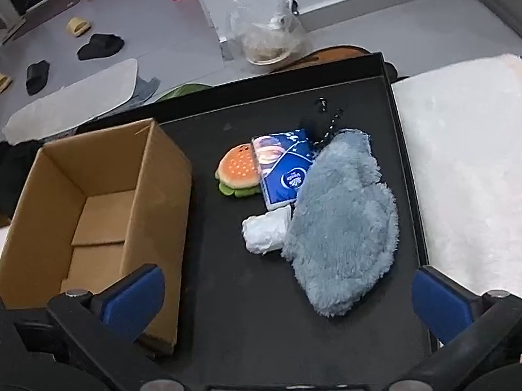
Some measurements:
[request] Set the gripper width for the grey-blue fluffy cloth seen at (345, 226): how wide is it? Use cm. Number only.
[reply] 8.8
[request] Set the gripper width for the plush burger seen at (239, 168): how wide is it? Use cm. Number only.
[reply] 4.5
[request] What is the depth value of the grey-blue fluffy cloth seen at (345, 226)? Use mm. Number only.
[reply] 307
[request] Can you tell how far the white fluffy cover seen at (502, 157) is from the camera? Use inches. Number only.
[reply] 14.1
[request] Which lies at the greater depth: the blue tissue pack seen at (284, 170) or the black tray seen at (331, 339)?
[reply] blue tissue pack
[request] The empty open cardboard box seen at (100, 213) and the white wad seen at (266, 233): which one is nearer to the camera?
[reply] white wad
